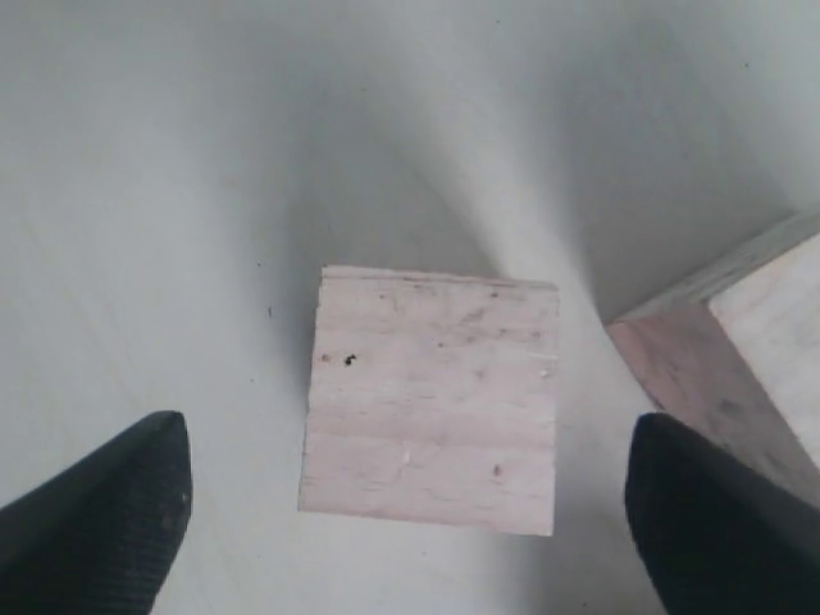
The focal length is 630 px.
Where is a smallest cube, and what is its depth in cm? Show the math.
Position in the image: (431, 428)
Endpoints: (425, 522), (445, 274)
Span in pixels = √((445 − 425)² + (522 − 274)²) = 249 px
Physical span ≈ 5.9 cm
Depth = focal length × physical span / span in pixels = 630 × 5.9 / 249 = 14.9 cm
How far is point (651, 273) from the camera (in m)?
0.218
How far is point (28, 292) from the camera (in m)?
0.222
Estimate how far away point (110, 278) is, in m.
0.222
